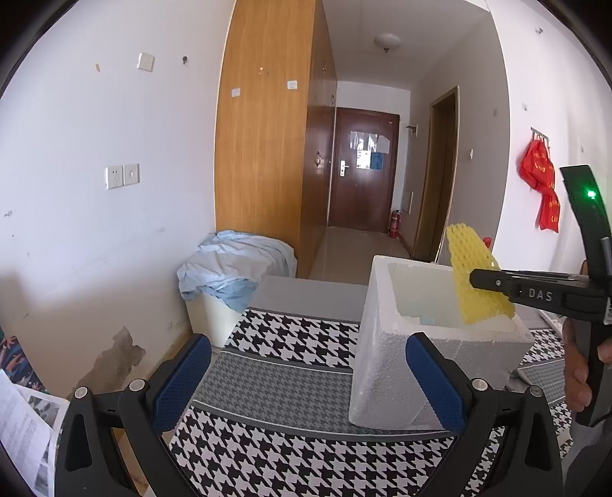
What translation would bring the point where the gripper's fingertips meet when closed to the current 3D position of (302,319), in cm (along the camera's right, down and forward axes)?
(-1.0, 6.7, 31.7)

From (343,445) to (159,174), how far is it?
1.185m

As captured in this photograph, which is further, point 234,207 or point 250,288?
point 234,207

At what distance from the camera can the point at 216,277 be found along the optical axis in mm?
1091

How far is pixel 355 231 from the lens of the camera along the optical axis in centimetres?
380.7

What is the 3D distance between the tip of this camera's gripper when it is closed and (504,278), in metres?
0.169

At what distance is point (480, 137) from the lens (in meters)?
1.203

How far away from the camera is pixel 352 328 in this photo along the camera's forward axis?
16.91 inches

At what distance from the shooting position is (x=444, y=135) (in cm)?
210.7

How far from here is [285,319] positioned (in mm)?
445

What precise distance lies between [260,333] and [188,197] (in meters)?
1.081

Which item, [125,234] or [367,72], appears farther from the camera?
[367,72]

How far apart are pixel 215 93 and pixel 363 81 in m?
2.954

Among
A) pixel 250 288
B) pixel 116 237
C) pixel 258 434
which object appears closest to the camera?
pixel 258 434

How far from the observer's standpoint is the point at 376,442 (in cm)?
21.5

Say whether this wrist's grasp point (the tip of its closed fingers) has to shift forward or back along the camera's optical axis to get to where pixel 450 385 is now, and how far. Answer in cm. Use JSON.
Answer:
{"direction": "back", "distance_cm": 6.5}

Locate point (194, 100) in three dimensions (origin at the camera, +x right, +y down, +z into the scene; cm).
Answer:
(-62.8, -91.9, 95.0)

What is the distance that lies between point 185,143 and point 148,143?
0.918 feet

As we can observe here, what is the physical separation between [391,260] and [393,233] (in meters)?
3.572

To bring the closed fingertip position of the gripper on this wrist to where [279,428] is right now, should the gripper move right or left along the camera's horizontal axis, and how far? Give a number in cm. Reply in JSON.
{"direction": "left", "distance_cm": 3.4}

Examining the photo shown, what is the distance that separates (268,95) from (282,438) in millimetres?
1542

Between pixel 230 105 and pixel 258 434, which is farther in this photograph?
pixel 230 105

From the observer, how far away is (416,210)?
281.1cm

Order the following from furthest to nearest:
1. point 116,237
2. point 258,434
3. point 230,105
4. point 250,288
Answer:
point 230,105
point 250,288
point 116,237
point 258,434

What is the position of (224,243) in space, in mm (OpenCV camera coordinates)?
(-516, -140, 1388)

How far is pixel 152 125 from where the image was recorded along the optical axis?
740 millimetres

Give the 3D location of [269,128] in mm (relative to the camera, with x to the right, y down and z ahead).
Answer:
(-226, -819, 1217)
